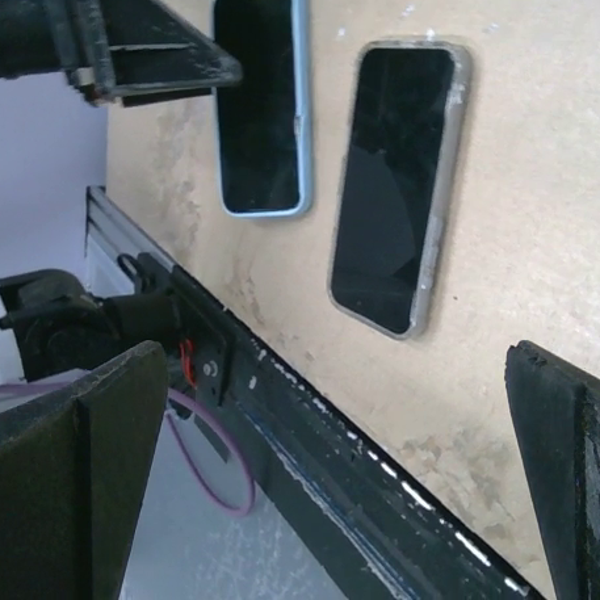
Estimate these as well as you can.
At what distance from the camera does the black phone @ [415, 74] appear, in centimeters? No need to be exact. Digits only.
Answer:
28
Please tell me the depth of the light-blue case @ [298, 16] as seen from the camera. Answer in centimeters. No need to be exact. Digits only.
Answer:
35
